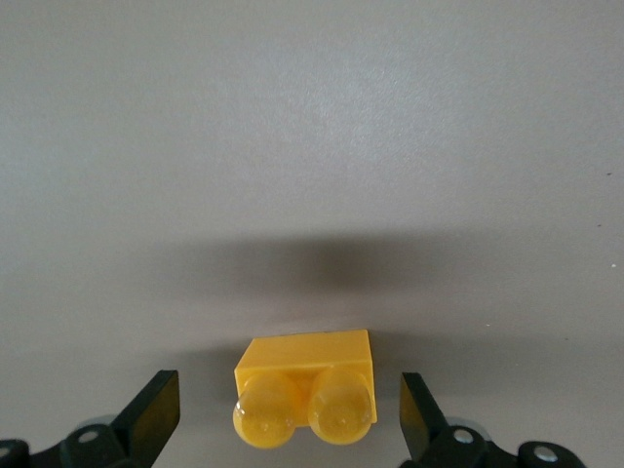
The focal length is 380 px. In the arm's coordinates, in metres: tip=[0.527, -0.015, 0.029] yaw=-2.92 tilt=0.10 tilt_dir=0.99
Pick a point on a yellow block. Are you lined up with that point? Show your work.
Yellow block: at (305, 385)
Going straight down, the gripper lands at: (293, 373)
Error right in the picture ~ 0.005 m
Error up in the picture ~ -0.005 m
Picture right, in the arm's axes = (cos(yaw), sin(yaw)) = (cos(-2.92), sin(-2.92)) = (-0.976, -0.220)
Picture up, in the arm's axes = (-sin(yaw), cos(yaw)) = (0.220, -0.976)
Move = error right * picture right + error up * picture up = 0.005 * (-0.976, -0.220) + (-0.005) * (0.220, -0.976) = (-0.006, 0.004) m
Target = tip + move = (0.527, -0.015) + (-0.006, 0.004) = (0.521, -0.011) m
Distance to move = sqrt((-0.006)**2 + 0.004**2) = 0.007 m
Lined up (within 0.02 m)? 0.007 < 0.02, so yes
